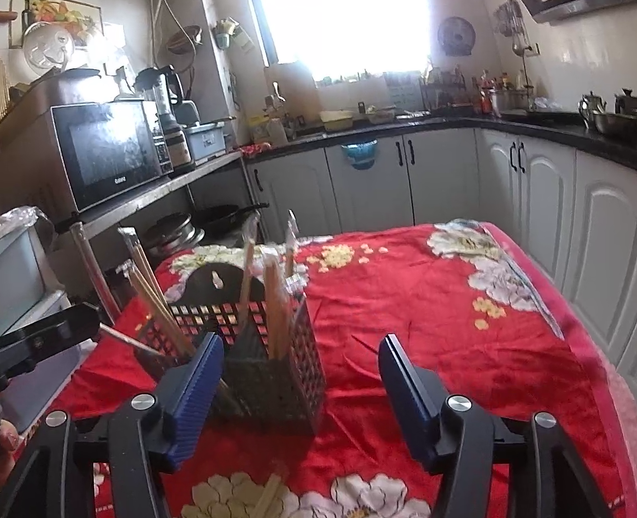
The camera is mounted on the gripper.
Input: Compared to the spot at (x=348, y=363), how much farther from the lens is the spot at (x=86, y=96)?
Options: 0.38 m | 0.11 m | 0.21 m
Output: 0.21 m
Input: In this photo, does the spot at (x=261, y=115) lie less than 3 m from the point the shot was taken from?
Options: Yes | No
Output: Yes
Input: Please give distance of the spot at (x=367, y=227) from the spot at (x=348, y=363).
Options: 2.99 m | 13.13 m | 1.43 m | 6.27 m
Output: 1.43 m
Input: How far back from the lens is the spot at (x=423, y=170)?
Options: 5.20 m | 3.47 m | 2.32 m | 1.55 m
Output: 1.55 m
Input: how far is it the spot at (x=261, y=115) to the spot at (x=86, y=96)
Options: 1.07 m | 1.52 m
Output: 1.52 m
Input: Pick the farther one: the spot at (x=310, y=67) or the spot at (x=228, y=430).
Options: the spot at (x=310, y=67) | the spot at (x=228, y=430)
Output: the spot at (x=310, y=67)
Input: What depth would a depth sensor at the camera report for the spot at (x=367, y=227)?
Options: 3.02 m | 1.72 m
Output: 1.72 m
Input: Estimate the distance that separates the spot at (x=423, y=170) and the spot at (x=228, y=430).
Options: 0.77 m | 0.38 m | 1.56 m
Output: 1.56 m
